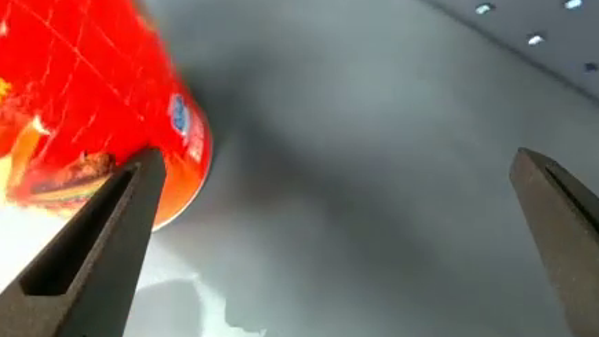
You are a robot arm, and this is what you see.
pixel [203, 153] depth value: 174 mm
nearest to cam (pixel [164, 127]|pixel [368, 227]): pixel [164, 127]
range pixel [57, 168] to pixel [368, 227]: 116 mm
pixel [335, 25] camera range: 206 mm
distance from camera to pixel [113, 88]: 103 mm
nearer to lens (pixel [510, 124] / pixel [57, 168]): pixel [57, 168]
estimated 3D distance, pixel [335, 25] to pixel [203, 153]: 86 mm
